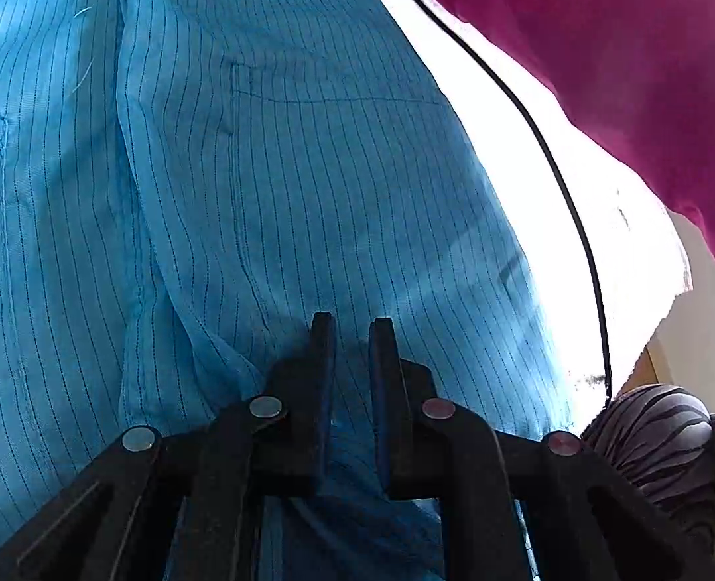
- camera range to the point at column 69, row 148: 9.8 cm.
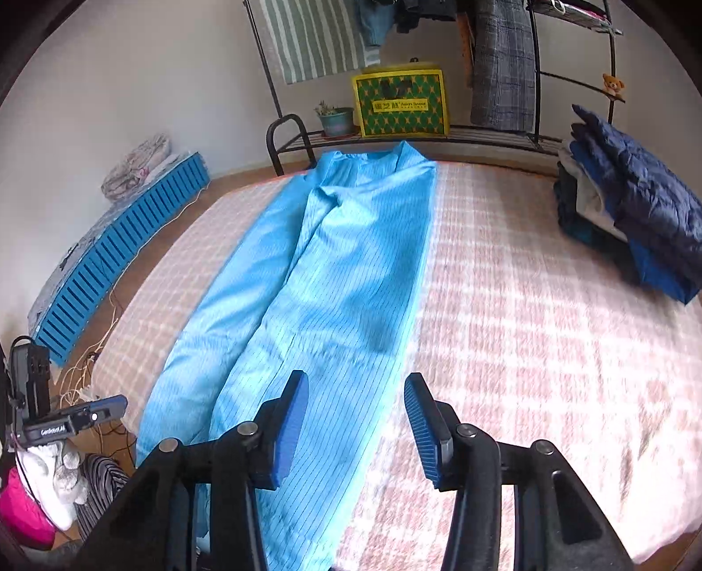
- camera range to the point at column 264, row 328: 27.6 cm.
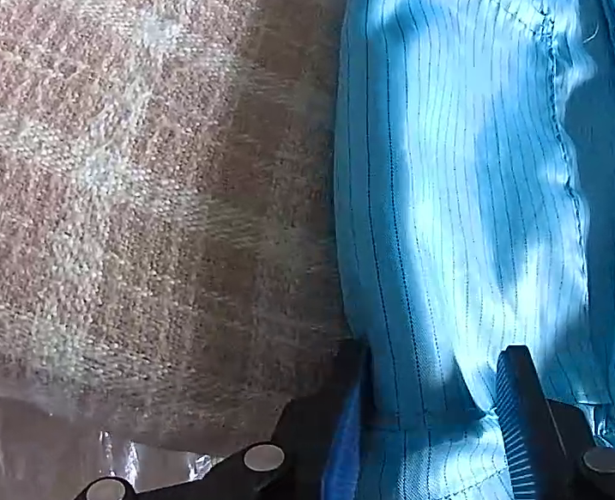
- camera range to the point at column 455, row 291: 13.0 cm.
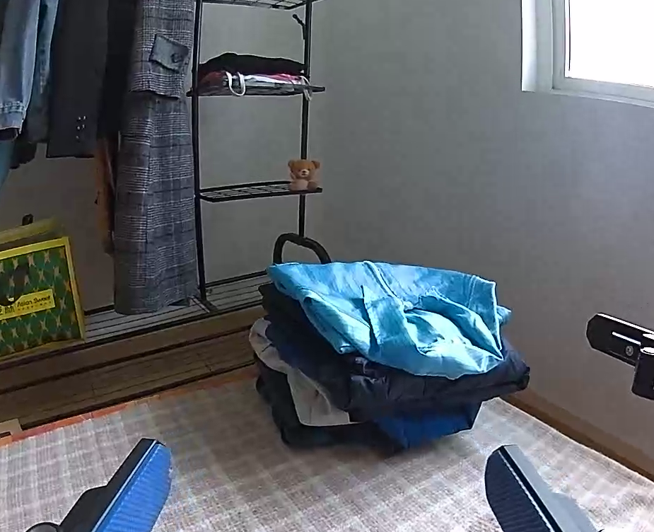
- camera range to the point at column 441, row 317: 57.2 cm.
